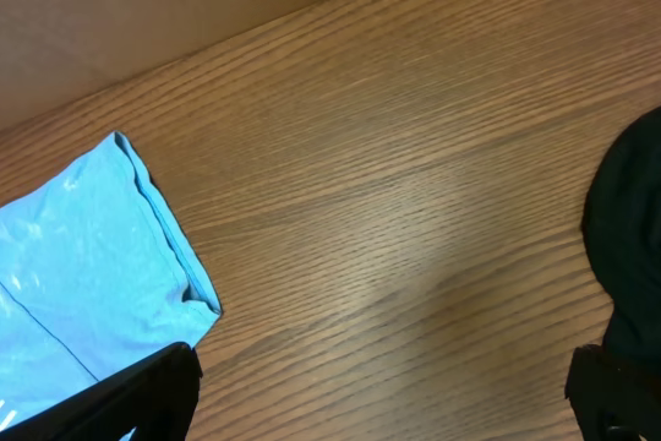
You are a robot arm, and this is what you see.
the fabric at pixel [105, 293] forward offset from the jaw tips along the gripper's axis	20.1 centimetres
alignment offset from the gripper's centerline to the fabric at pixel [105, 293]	23.4 centimetres to the left, 12.3 centimetres down
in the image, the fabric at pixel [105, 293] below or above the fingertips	above
